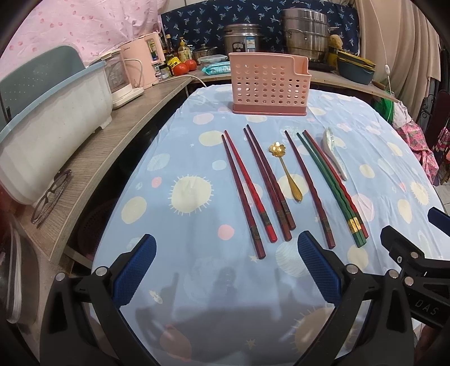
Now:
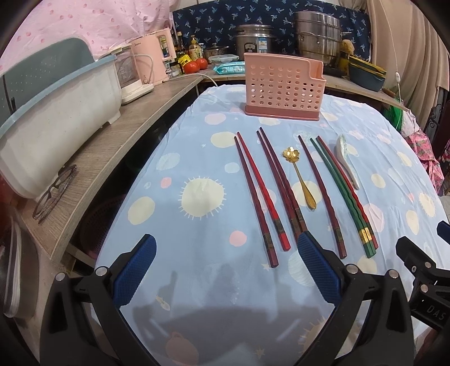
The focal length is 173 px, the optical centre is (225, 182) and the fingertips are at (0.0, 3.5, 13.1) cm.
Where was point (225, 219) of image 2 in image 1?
[214, 214]
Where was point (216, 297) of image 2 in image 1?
[208, 290]
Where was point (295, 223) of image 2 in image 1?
[281, 215]
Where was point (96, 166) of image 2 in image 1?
[90, 169]
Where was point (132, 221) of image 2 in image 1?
[126, 221]
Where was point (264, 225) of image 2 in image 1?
[251, 218]
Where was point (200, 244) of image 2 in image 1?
[190, 239]
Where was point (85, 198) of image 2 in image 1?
[80, 201]
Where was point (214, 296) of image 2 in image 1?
[205, 289]
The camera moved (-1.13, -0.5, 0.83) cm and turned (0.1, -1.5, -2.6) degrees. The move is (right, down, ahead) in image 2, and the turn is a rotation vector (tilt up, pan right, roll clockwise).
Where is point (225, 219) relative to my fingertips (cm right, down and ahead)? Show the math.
Same point in image 1: (214, 214)
Lens distortion: small
Without the rotation = (214, 214) rotated by (-0.1, 1.5, 2.6) degrees = (217, 214)
Disparity in x = 217 - 225 = -8 px, too small to triangulate
Estimated depth ≈ 20.7 cm
Right of the camera = (x - centre x) · depth / focal length = (225 - 225) · 20.7 / 173 = 0.0 cm
Down from the camera = (y - centre y) · depth / focal length = (219 - 182) · 20.7 / 173 = 4.4 cm
From the fingertips = (right, down, depth) - fingertips = (0.0, 4.4, 20.7) - (0.0, 3.5, 13.1) = (0.0, 0.9, 7.6) cm
Between the fingers? no
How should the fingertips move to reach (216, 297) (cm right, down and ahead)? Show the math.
Same point in image 1: (208, 290)
Lens distortion: too large to triangulate
Estimated depth ≈ 14.6 cm
Right of the camera ≈ -0.9 cm
Down from the camera ≈ 11.5 cm
From the fingertips = (right, down, depth) - fingertips = (-0.9, 11.5, 14.6) - (0.0, 3.5, 13.1) = (-0.9, 8.0, 1.5) cm
Between the fingers? no
